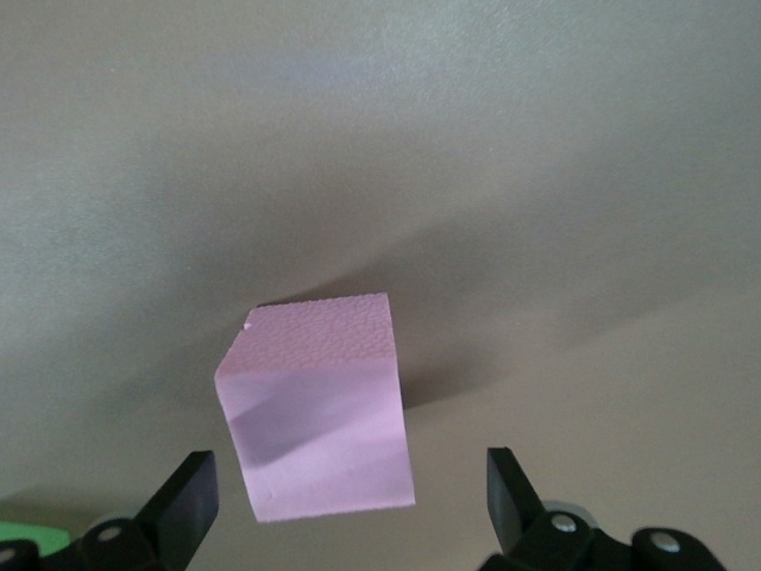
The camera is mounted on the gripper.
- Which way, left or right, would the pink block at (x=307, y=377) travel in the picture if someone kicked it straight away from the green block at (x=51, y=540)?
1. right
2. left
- 1.
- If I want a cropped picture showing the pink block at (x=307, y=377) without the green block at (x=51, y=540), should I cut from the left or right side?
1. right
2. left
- 2.
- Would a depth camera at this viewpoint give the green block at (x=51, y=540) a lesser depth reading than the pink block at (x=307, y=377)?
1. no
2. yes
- 1.
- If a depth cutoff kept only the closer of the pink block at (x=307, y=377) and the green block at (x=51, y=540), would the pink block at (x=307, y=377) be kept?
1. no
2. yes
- 2.
